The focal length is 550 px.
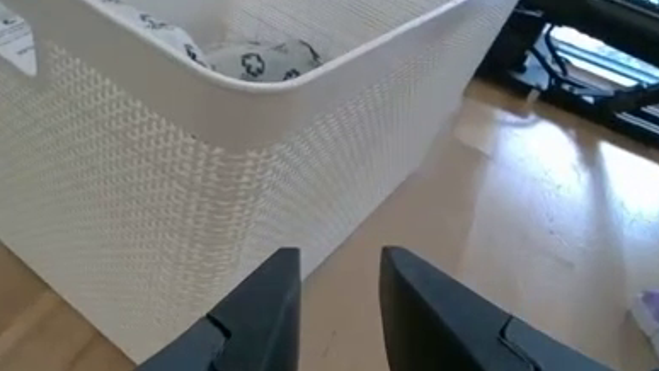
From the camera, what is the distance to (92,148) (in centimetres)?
20.6

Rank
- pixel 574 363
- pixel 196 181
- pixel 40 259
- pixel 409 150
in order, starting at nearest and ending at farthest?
pixel 574 363 < pixel 196 181 < pixel 40 259 < pixel 409 150

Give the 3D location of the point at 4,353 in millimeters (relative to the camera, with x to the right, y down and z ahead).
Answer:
(-180, 93, 290)

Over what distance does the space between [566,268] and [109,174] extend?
0.409 meters

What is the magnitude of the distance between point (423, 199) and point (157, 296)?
1.023ft

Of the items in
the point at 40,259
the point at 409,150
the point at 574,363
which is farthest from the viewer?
the point at 409,150

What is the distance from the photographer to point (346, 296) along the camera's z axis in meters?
0.393

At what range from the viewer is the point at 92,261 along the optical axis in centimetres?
26.4

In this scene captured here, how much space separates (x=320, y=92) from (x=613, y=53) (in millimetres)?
886

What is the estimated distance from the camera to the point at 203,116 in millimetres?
162

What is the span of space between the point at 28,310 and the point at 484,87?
595mm

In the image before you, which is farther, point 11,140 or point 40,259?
point 40,259

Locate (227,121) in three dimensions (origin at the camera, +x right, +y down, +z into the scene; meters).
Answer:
(-0.030, -0.019, 0.161)

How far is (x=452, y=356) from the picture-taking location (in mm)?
76

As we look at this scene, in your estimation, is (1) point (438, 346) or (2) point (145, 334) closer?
(1) point (438, 346)

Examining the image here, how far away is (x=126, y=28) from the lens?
157 millimetres

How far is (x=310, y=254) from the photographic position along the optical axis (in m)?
0.339

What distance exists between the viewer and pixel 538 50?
74.6cm

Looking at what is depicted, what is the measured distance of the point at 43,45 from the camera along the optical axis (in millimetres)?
189

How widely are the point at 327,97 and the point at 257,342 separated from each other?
0.429 feet

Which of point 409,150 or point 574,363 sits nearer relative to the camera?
point 574,363

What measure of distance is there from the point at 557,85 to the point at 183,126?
670 millimetres

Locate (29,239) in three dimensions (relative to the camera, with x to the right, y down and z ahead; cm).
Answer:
(-17.0, 3.0, 29.9)
